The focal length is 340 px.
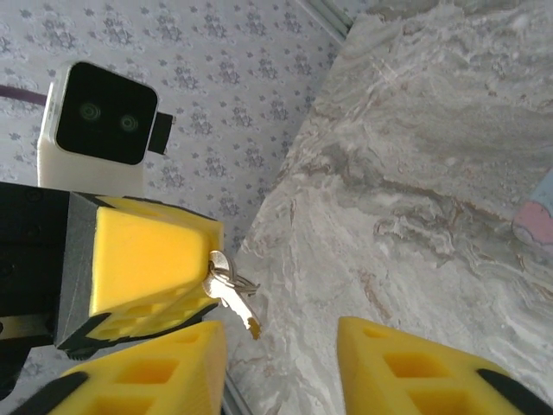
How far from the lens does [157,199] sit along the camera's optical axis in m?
0.63

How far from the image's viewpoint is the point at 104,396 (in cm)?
5.8

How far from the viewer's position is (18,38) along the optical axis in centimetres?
50.7

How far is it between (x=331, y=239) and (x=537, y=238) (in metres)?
0.27

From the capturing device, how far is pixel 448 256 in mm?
310

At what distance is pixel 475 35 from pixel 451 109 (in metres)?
0.11

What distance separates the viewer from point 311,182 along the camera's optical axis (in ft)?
1.81

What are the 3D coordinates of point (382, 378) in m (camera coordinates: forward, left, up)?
(0.061, -0.019, -0.031)

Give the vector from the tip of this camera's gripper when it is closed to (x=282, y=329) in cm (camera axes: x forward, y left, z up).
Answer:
(35.4, -0.5, -12.7)

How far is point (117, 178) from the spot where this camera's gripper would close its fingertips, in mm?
109

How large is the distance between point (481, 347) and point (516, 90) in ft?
0.81

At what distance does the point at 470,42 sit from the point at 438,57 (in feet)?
0.13

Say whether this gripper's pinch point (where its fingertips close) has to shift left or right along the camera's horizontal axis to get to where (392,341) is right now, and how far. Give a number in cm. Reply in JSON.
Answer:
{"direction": "right", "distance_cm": 2.5}

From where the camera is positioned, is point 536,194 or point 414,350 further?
point 536,194

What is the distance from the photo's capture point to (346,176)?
0.48 m

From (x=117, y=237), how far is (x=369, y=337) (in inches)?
2.93

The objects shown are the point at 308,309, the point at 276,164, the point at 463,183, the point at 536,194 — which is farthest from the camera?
the point at 276,164

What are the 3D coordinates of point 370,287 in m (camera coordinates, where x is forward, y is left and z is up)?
(0.366, -0.100, -0.087)

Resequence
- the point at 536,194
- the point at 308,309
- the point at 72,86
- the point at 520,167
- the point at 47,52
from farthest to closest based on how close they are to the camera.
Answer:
1. the point at 47,52
2. the point at 308,309
3. the point at 520,167
4. the point at 536,194
5. the point at 72,86

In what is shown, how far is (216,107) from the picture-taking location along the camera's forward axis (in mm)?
661

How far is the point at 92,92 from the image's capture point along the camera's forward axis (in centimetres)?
14.2

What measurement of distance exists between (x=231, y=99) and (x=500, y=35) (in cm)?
45.5

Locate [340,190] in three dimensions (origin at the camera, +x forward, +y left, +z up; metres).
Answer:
(0.481, -0.089, 0.023)

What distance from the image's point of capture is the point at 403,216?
372 mm

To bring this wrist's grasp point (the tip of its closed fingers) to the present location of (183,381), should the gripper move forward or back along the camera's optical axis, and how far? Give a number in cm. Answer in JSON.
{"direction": "back", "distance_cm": 3.2}

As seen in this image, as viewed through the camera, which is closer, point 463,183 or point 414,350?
point 414,350

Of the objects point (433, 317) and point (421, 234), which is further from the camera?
point (421, 234)
